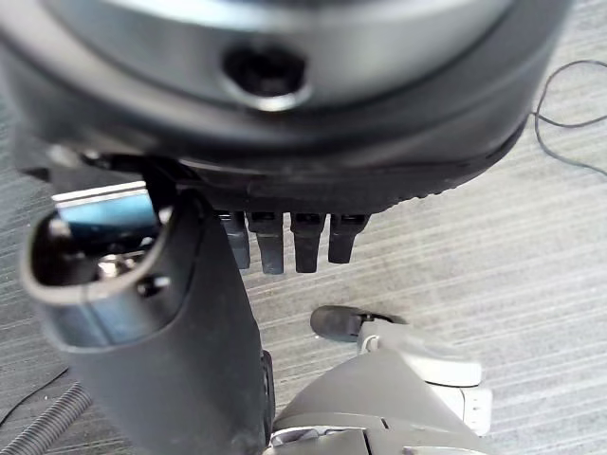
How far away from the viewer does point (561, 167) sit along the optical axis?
0.587m

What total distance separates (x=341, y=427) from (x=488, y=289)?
1.802 feet

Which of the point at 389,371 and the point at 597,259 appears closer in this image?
the point at 389,371

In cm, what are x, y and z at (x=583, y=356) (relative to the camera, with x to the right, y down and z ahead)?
(53.5, 22.8, 53.6)

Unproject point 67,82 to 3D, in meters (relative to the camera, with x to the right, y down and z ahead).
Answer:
(-0.035, -0.023, 0.042)

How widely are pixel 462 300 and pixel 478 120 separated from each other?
0.613 m

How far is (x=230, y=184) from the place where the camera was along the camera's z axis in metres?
0.070

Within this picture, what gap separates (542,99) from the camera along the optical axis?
2.001 ft

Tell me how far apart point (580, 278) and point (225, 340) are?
0.746 meters

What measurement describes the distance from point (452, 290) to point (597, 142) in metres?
0.430

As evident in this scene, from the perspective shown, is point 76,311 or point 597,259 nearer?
point 76,311

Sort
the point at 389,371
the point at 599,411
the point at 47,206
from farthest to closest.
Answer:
the point at 47,206, the point at 599,411, the point at 389,371

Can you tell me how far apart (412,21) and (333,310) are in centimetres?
59.9

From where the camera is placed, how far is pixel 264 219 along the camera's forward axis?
0.362ft

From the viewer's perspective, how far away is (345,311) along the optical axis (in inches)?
23.70

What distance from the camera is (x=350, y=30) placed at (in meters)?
0.043

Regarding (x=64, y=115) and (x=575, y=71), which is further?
(x=575, y=71)

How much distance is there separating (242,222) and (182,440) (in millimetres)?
83

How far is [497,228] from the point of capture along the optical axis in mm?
589

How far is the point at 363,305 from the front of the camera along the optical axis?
23.98 inches

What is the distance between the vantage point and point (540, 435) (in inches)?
20.88

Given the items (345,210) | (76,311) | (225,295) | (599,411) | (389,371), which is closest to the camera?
(76,311)

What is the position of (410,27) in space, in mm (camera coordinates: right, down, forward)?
(17, -32, 44)
